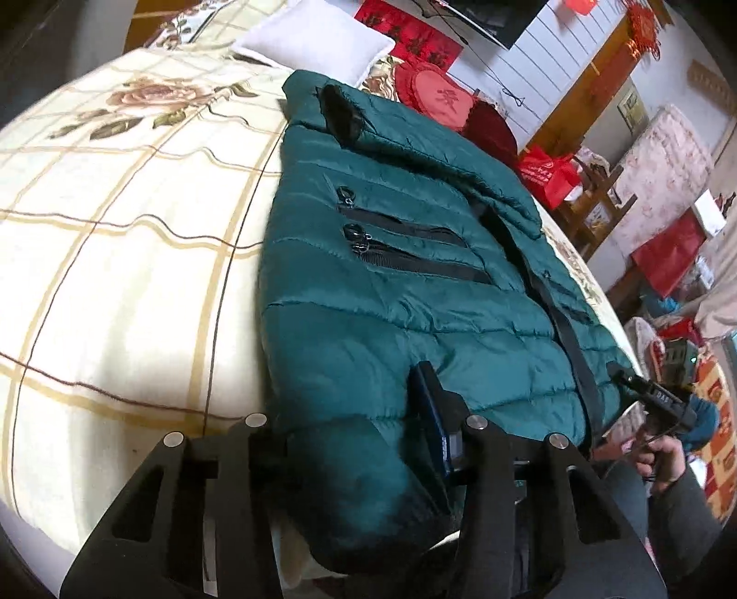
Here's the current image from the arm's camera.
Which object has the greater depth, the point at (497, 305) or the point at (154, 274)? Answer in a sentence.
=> Between the point at (497, 305) and the point at (154, 274), the one lying at greater depth is the point at (497, 305).
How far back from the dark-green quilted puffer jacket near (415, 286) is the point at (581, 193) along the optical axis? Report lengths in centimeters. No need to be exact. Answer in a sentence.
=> Compared with the dark-green quilted puffer jacket near (415, 286), the point at (581, 193) is farther from the lens by 97 centimeters.
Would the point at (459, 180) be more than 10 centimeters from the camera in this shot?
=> yes
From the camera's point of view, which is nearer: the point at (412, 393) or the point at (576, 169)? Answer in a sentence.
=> Of the point at (412, 393) and the point at (576, 169), the lower depth value goes to the point at (412, 393).
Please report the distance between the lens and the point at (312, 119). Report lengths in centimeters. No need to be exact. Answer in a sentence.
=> The image puts the point at (312, 119) at a depth of 25 centimeters.
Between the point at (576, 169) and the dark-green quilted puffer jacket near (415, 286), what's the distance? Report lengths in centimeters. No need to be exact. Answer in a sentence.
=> distance from the point at (576, 169) to the dark-green quilted puffer jacket near (415, 286) is roughly 165 centimeters
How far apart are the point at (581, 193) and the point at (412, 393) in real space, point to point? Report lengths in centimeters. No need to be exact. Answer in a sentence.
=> The point at (581, 193) and the point at (412, 393) sit about 167 centimeters from each other.
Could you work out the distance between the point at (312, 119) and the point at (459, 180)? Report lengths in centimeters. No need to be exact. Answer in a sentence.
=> The Euclidean distance from the point at (312, 119) to the point at (459, 180) measures 18 centimeters.
